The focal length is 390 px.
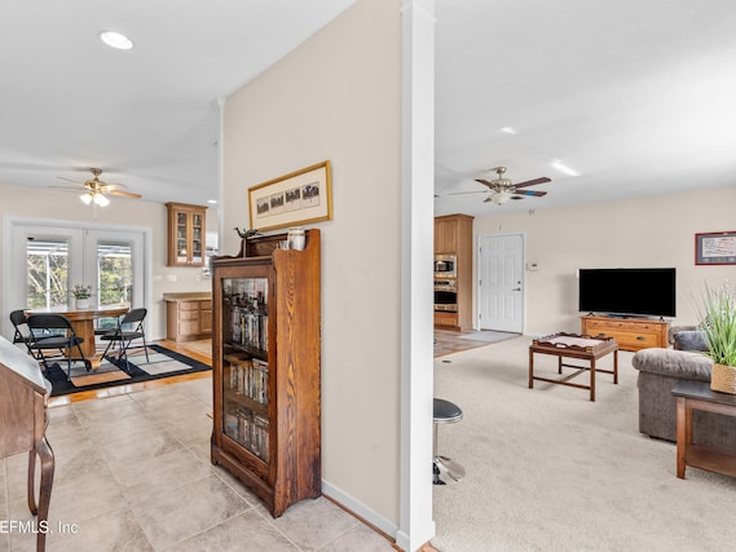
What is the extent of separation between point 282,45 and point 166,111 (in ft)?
4.77

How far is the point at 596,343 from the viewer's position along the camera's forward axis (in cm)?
420

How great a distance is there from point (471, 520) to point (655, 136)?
389 cm

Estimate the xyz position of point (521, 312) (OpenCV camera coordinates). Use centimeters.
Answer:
(310, 74, 810)

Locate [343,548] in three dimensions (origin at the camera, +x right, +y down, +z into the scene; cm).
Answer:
(-11, 122, 175)

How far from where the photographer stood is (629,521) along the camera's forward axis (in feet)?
6.61

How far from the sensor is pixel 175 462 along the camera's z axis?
2.53 meters

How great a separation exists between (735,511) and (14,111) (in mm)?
5505

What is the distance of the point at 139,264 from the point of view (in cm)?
664

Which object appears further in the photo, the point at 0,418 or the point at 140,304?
the point at 140,304

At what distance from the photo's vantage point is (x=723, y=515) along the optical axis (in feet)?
6.82

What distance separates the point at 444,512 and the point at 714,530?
127cm

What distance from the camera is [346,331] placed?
6.69ft

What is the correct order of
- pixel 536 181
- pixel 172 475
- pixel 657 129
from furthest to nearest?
pixel 536 181, pixel 657 129, pixel 172 475

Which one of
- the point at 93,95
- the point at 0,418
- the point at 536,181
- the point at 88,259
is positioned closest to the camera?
the point at 0,418

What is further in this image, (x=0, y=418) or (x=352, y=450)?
(x=352, y=450)

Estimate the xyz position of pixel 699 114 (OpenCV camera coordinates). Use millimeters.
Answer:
(2729, -1336, 3370)

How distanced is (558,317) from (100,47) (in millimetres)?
7772

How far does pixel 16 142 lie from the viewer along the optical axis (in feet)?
12.3

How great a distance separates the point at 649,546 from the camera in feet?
6.01

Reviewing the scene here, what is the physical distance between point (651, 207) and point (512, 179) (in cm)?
295

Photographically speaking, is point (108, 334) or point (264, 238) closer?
point (264, 238)

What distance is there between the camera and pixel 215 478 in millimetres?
2327
